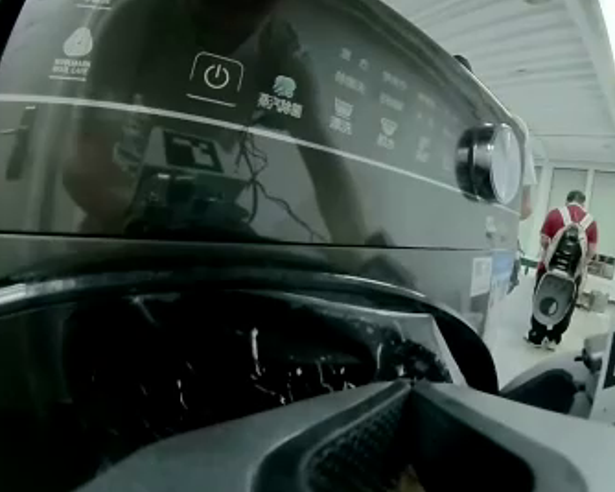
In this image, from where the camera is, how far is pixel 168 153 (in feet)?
0.31

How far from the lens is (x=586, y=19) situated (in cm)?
96.8

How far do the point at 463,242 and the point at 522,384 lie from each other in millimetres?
161

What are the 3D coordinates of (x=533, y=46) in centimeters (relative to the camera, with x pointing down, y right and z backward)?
(-202.1, 200.0, -175.1)

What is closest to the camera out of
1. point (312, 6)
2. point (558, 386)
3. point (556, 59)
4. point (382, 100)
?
point (312, 6)

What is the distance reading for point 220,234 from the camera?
4.63 inches

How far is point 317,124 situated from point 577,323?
4.12 m

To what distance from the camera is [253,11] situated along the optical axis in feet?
0.31

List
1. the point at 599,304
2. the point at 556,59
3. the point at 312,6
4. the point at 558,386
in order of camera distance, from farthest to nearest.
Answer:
the point at 599,304, the point at 556,59, the point at 558,386, the point at 312,6

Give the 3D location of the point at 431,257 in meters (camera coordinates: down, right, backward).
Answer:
(0.007, 0.078, -0.164)

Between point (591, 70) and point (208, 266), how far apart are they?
3.64m

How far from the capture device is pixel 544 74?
2.05 metres

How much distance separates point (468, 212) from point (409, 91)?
0.10 m

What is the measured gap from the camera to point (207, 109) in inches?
3.84

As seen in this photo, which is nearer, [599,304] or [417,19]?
[417,19]

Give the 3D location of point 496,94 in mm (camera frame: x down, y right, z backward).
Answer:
(-2156, 2428, -2933)

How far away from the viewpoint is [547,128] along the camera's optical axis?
314.8 cm

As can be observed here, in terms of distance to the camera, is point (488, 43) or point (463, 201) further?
point (488, 43)

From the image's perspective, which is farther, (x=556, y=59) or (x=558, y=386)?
(x=556, y=59)

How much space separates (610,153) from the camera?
268.3 cm

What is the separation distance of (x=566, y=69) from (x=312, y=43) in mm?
3569

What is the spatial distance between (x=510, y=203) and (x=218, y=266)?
0.25m

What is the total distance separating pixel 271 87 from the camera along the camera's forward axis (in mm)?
105
